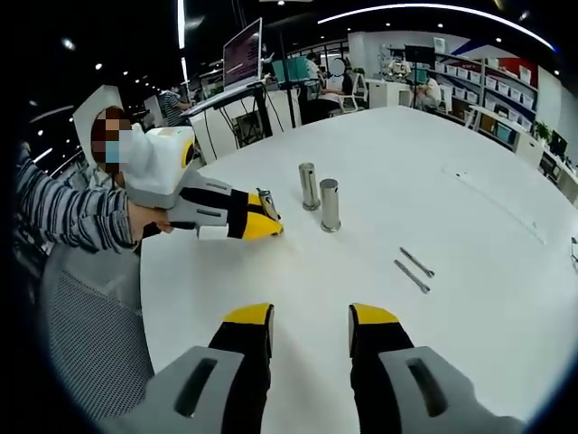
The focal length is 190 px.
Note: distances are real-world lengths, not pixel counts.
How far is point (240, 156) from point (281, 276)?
0.363m

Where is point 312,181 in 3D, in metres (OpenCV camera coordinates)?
(0.015, -0.052, 0.240)

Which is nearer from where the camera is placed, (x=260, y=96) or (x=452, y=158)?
(x=452, y=158)

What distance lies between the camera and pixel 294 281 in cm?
19.2

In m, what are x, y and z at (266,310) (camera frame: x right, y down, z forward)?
(-0.019, 0.050, 0.098)

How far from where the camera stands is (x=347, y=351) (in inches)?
5.21

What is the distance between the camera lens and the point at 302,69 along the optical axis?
131.1cm

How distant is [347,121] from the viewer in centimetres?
57.0

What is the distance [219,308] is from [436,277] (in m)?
0.237

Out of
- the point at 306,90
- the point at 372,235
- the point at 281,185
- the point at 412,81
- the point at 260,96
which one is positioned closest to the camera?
the point at 372,235

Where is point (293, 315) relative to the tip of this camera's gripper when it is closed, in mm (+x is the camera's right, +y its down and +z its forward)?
(-10, 26, 39)

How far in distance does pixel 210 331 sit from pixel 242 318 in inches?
4.34

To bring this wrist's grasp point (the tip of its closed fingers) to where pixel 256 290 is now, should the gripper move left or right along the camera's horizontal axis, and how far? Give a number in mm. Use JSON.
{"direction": "left", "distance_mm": 50}

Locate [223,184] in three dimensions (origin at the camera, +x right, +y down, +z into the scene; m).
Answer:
(-0.095, -0.045, 0.220)

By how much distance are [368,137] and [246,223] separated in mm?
406

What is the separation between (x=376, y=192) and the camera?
0.277 meters

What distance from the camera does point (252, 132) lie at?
225.9 centimetres

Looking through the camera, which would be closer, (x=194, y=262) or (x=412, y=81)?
(x=194, y=262)

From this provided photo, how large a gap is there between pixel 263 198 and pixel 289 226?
63mm

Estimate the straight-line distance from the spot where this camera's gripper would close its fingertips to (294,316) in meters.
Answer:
0.047

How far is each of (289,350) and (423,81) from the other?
4173mm

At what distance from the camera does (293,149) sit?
0.431 meters

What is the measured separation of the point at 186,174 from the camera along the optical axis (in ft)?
0.591

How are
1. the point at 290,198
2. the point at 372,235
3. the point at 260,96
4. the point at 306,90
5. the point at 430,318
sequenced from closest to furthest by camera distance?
the point at 430,318 → the point at 372,235 → the point at 290,198 → the point at 260,96 → the point at 306,90

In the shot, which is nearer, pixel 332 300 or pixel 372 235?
pixel 332 300

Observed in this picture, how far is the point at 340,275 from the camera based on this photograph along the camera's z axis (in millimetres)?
189

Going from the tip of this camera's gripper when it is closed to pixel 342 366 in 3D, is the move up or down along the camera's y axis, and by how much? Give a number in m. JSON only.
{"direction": "down", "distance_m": 0.059}
